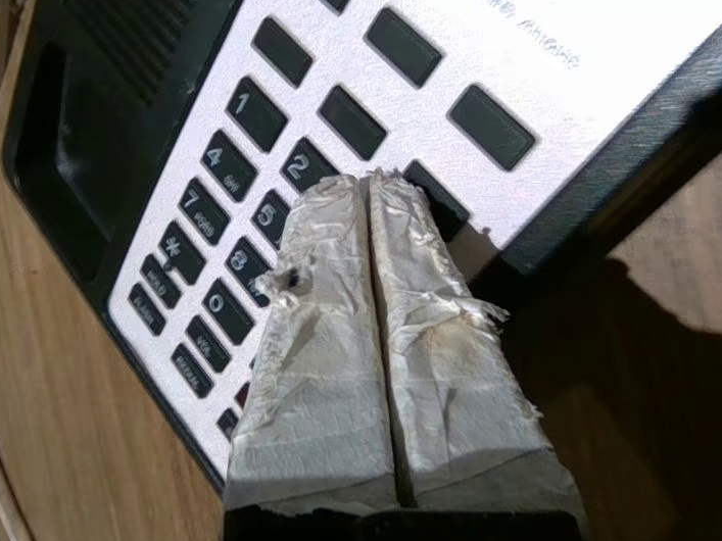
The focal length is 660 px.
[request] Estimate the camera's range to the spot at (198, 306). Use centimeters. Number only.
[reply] 16.8
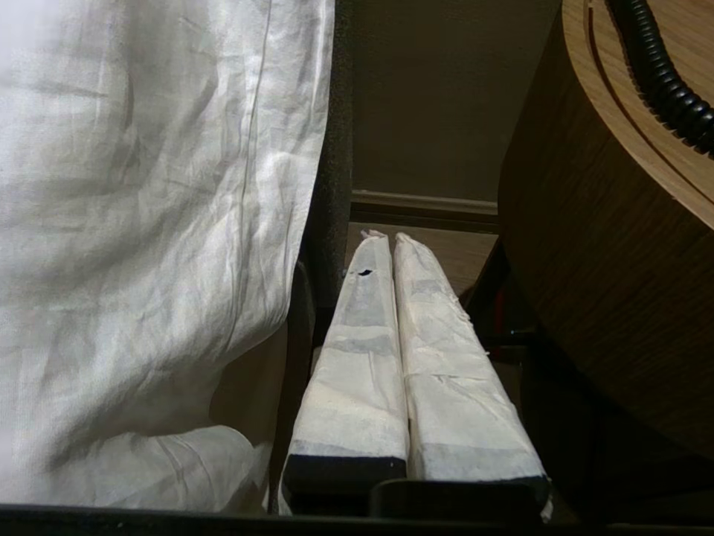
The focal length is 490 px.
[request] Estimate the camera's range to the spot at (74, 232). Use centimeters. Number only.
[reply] 15.2
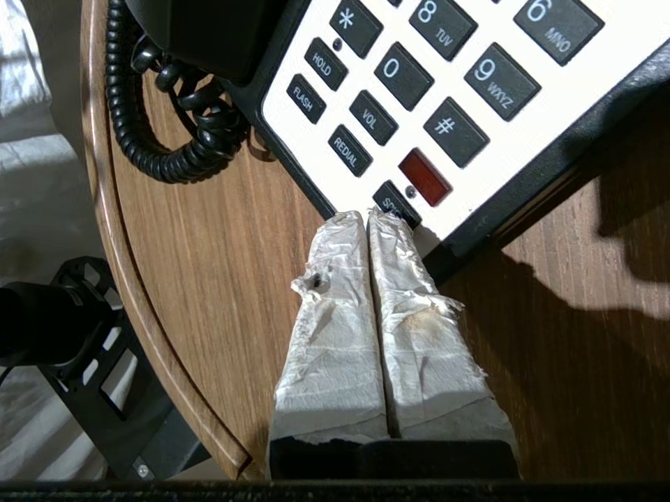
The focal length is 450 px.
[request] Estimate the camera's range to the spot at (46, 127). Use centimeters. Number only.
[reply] 43.9
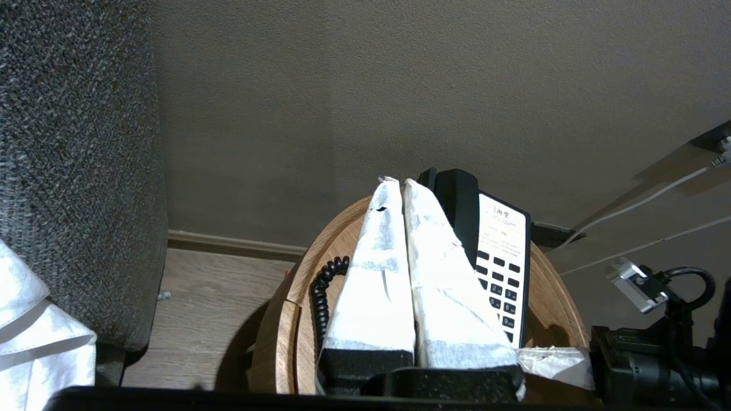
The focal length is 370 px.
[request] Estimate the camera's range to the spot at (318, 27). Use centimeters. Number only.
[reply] 35.6
